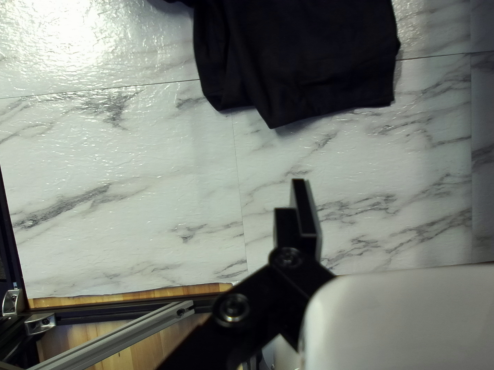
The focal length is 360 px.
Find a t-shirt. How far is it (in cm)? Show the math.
Position in the image: (315, 62)
Edge pixels: (196, 64), (395, 64)
Apparent size = 395 - 196 = 199 px
Physical size ≈ 24.4 cm
Depth = focal length * physical size / apparent size = 360 * 24.4 / 199 = 44.1 cm
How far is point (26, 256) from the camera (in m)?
0.488
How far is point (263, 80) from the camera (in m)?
0.443
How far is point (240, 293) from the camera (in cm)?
10.0
